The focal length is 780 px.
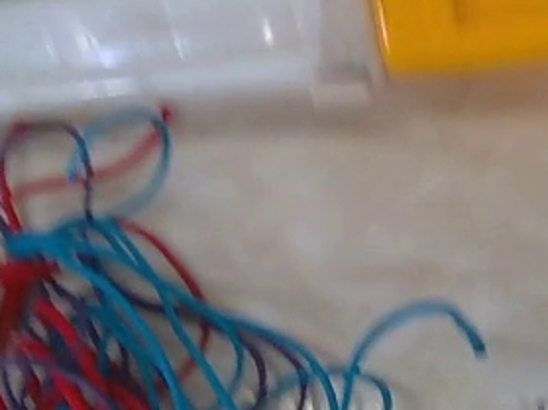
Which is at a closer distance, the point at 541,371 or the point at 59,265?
the point at 541,371

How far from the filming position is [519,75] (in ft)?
0.594

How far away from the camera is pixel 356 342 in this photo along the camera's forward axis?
0.176 metres

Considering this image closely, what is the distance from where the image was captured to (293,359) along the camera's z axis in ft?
0.590

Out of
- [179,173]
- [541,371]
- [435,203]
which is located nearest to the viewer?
[541,371]

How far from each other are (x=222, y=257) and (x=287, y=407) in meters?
0.041

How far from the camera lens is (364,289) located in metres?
0.179

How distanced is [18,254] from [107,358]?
0.122 ft

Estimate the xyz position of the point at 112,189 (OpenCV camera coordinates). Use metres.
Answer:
(-0.044, -0.004, 0.214)

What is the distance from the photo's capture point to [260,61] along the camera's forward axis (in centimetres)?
17.0

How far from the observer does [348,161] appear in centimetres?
19.0

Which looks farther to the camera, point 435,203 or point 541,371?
point 435,203

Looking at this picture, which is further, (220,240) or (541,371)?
(220,240)

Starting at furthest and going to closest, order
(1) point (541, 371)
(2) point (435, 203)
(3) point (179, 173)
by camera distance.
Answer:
(3) point (179, 173) → (2) point (435, 203) → (1) point (541, 371)

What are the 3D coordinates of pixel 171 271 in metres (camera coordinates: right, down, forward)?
(-0.026, 0.017, 0.199)

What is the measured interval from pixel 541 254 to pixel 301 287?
0.055 meters

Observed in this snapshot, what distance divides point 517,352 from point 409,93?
0.067m

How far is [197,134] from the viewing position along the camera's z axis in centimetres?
20.9

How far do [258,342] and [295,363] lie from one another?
0.036 ft

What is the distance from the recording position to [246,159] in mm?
201

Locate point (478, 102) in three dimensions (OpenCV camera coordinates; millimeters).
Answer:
(48, -24, 183)

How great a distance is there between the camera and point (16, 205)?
0.225m

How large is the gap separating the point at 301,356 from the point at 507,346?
0.047m
